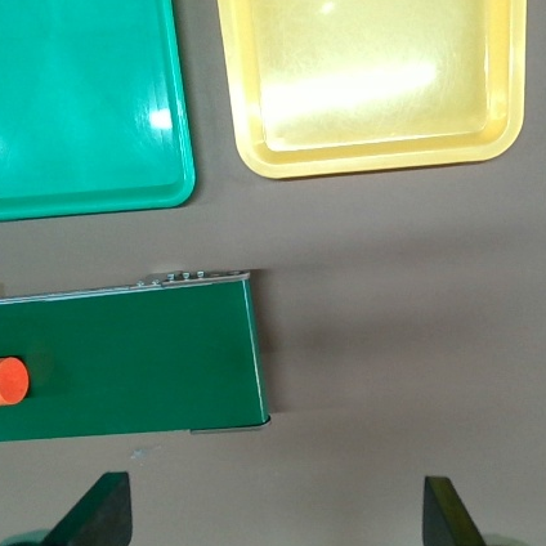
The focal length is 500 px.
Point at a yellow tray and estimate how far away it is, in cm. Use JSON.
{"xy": [347, 83], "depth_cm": 47.3}
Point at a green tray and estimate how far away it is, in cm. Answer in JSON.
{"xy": [52, 92], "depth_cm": 49.1}
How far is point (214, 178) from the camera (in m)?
0.51
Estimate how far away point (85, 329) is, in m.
0.48
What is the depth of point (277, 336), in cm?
54.9
